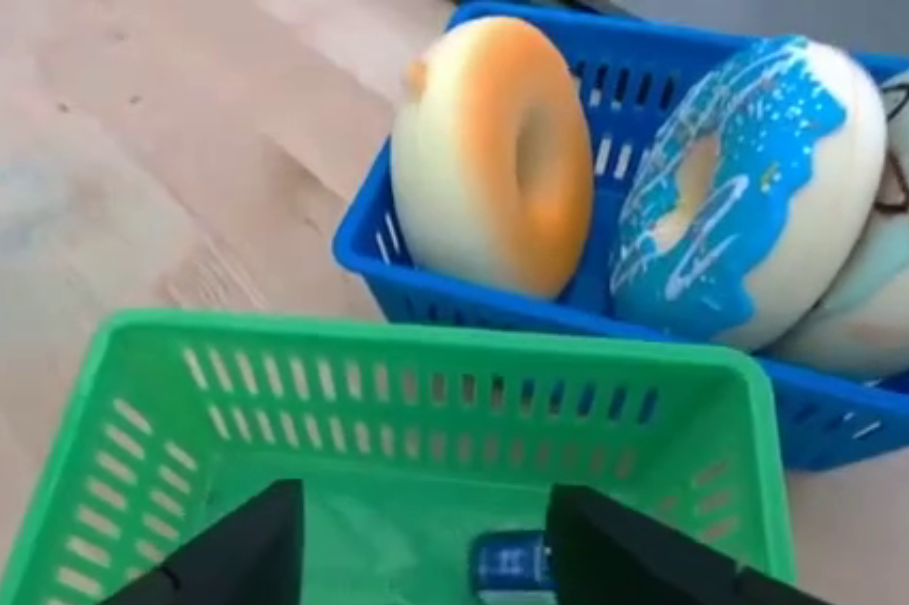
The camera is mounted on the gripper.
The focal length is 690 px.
> Whether the blue basket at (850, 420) is to the gripper's right.
Yes
> Would the hand remain short of the blue basket following a 2.8 inches forward move along its axis?
No
